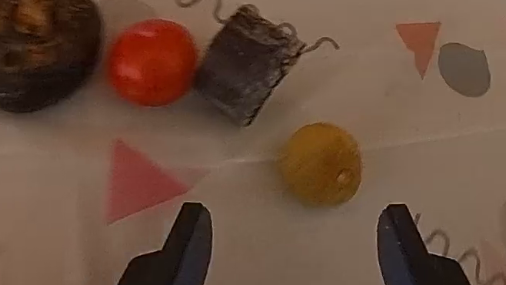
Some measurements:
Query: width of the small red tomato near (154, 56)? Answer in centimetres. Tell me briefly.
Result: The small red tomato near (154, 56): about 2.8 centimetres.
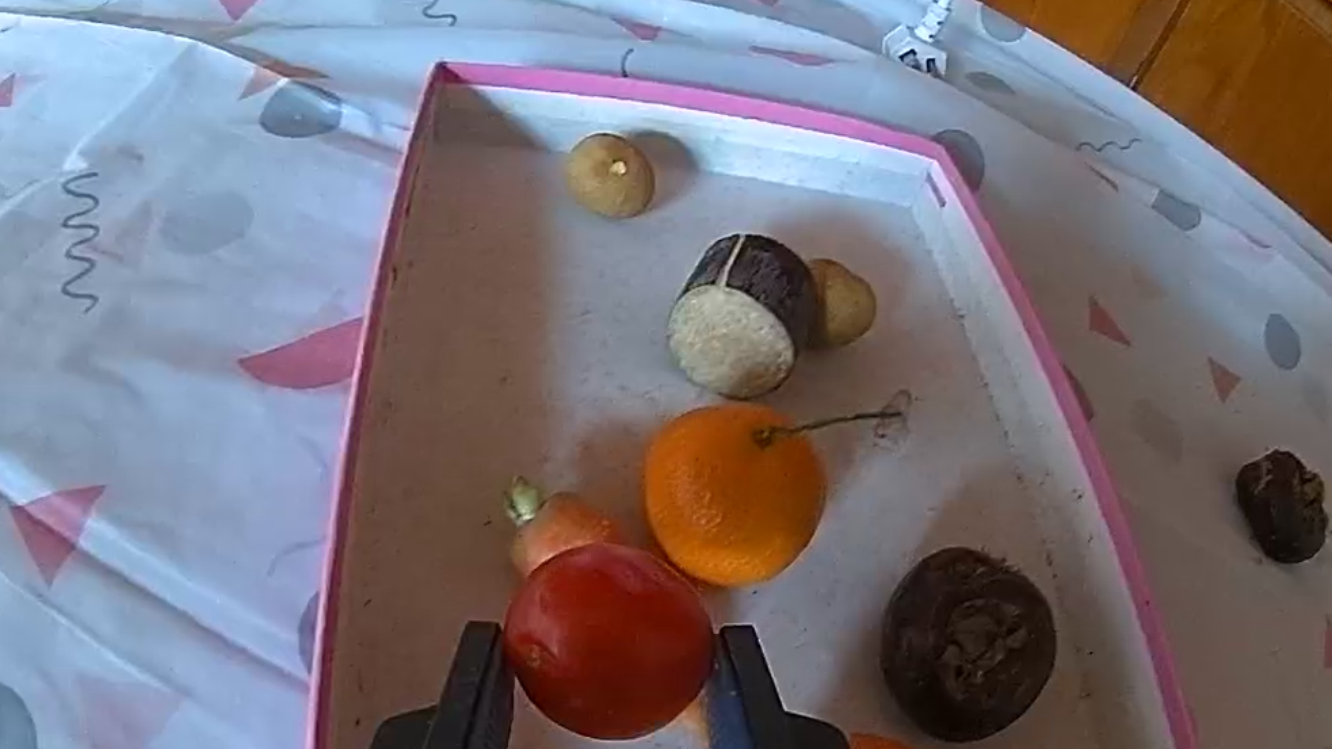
Query: width of the red tomato? Answer in centimetres. Tell me briefly.
Result: The red tomato: about 2.7 centimetres.
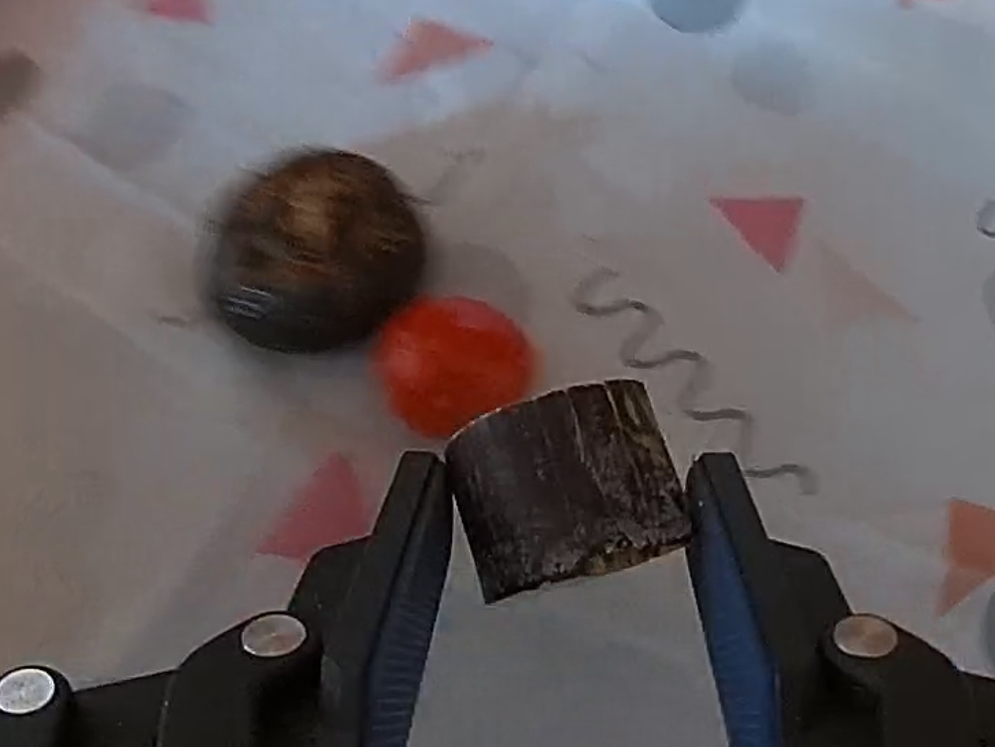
Query: width of the dark round fruit near (313, 250)? Answer in centimetres. Tell me briefly.
Result: The dark round fruit near (313, 250): about 4.6 centimetres.
